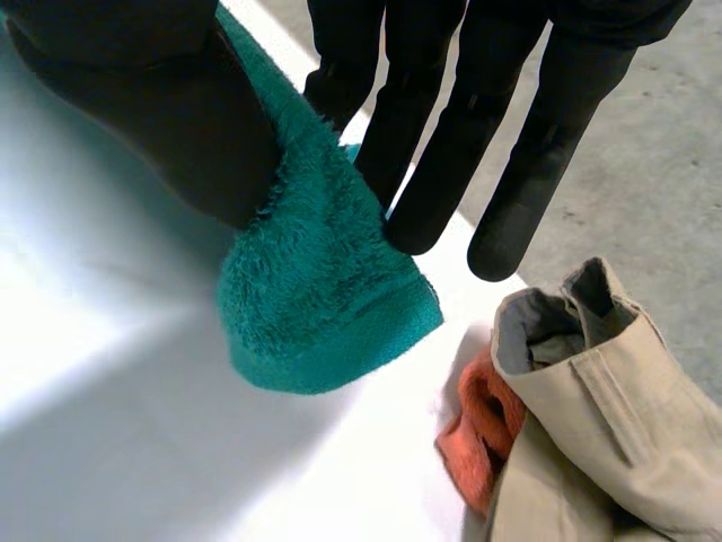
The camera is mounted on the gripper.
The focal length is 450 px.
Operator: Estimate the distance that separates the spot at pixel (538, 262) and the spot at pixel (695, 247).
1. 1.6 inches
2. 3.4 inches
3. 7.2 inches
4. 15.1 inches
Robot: 3. 7.2 inches
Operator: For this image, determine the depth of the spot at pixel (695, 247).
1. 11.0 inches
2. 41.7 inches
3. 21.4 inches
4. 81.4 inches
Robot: 3. 21.4 inches
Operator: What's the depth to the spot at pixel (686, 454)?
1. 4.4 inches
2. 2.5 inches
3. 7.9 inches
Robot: 3. 7.9 inches
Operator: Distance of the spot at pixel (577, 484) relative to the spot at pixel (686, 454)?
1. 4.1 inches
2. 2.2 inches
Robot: 2. 2.2 inches
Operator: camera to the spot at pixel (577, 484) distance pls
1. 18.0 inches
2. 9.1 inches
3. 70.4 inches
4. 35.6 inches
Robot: 2. 9.1 inches
